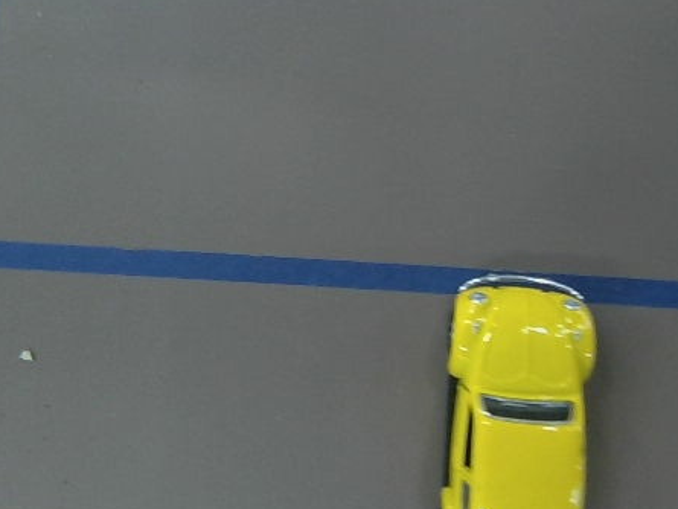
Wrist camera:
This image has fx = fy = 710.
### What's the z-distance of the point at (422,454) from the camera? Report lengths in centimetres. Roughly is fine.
26 centimetres

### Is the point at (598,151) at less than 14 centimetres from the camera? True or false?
false

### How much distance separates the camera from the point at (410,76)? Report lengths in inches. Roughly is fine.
10 inches

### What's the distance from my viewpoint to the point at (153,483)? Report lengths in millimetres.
264 millimetres

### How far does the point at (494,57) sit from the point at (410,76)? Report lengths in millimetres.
32 millimetres

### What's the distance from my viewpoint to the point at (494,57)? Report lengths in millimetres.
258 millimetres

